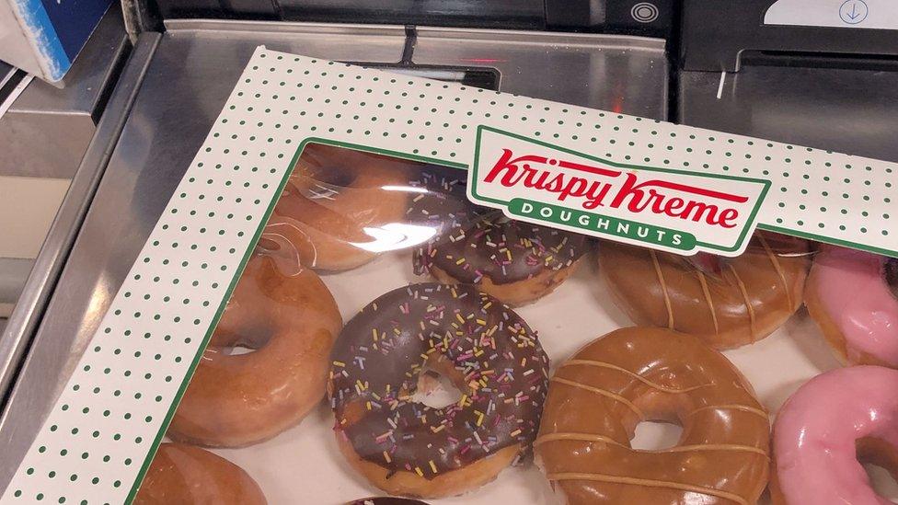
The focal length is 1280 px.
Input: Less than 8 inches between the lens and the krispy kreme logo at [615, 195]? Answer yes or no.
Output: no
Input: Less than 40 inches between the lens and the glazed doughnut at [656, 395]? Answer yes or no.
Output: yes
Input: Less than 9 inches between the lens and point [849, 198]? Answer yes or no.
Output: no
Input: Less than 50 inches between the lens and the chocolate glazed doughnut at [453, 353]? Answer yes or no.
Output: yes
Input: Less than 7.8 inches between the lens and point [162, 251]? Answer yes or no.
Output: no
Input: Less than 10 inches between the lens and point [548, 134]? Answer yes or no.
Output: no
